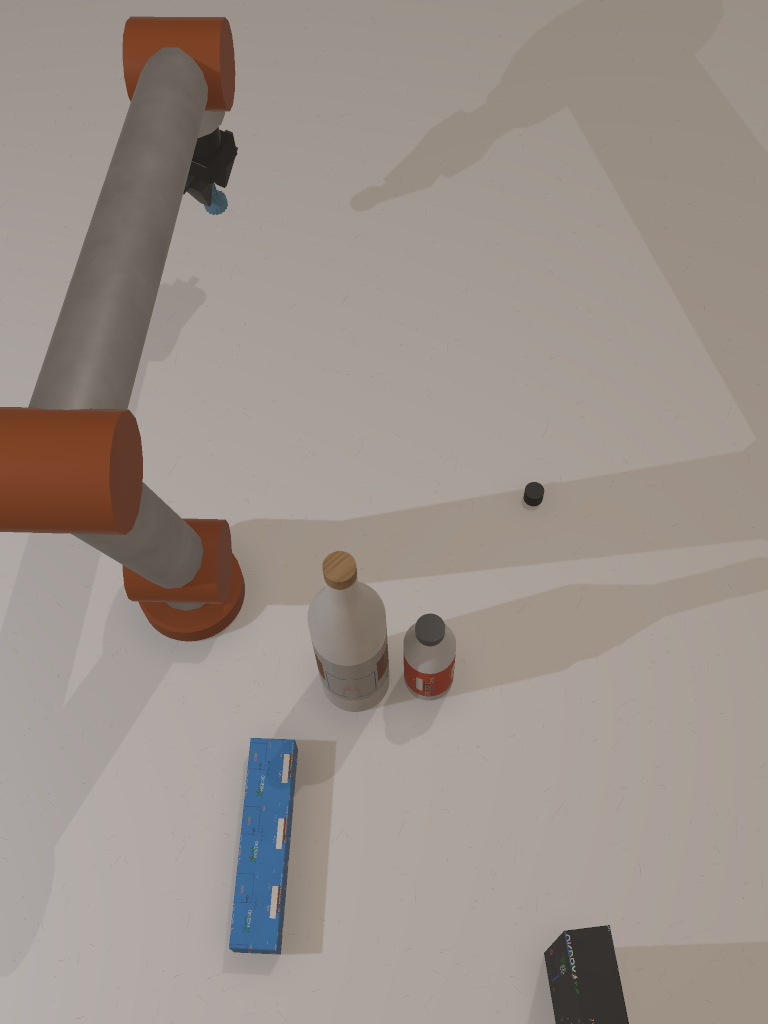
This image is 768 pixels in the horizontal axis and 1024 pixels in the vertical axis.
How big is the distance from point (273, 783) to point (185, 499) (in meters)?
0.379

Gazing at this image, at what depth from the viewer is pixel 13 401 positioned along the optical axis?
1431mm

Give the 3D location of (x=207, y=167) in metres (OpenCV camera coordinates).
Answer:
(-0.199, -0.389, 1.264)

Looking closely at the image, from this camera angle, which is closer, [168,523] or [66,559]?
[168,523]

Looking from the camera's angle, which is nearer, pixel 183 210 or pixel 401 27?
pixel 183 210

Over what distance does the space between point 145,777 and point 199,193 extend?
0.663 m

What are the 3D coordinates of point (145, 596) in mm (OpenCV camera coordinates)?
(-255, 90, 1197)

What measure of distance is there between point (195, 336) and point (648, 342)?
0.590m

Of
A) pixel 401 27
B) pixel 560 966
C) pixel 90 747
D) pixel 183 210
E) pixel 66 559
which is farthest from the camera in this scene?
pixel 401 27

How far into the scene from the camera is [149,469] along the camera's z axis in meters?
1.380

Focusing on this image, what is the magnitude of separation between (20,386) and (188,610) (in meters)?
0.413

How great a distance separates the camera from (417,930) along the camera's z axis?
3.693ft

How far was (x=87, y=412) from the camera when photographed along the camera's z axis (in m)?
0.801

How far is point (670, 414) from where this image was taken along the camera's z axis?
1397mm

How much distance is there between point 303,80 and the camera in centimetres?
168.4

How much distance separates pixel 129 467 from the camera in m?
0.826

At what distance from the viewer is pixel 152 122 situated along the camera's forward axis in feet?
3.438
